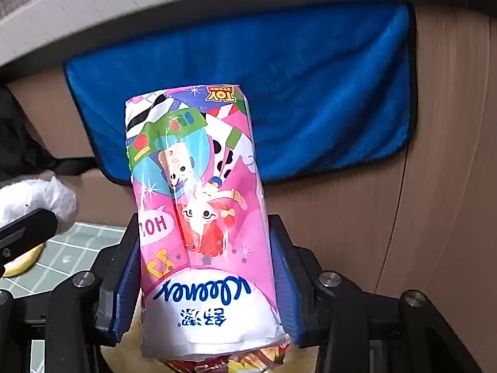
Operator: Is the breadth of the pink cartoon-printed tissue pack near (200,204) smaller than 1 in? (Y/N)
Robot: N
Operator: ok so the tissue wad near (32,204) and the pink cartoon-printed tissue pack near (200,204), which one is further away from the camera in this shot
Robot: tissue wad
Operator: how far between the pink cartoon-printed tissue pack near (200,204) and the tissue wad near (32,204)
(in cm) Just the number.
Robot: 11.6
